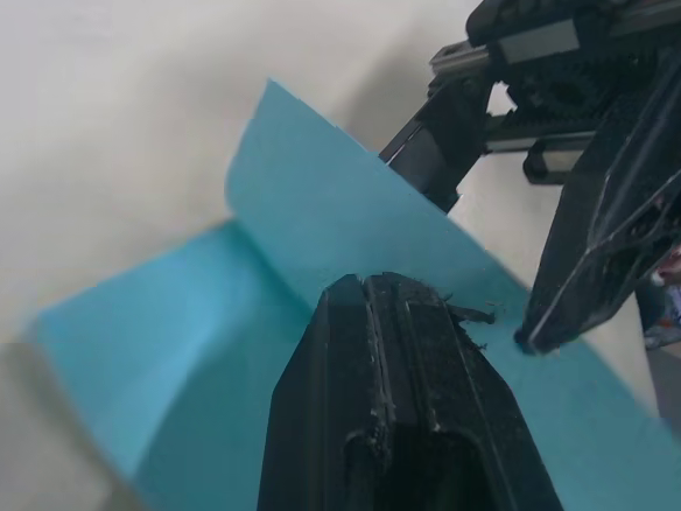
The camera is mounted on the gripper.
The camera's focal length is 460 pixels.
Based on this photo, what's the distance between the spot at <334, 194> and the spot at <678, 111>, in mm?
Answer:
roughly 68 millimetres
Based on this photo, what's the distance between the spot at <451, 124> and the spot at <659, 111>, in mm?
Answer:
roughly 59 millimetres
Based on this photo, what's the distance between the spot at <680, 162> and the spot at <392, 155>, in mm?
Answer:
roughly 60 millimetres
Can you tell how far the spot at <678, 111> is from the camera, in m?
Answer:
Close to 0.08 metres.
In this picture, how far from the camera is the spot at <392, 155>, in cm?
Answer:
The spot at <392, 155> sits about 12 centimetres away.
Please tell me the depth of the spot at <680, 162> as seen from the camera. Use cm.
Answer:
The depth is 8 centimetres.
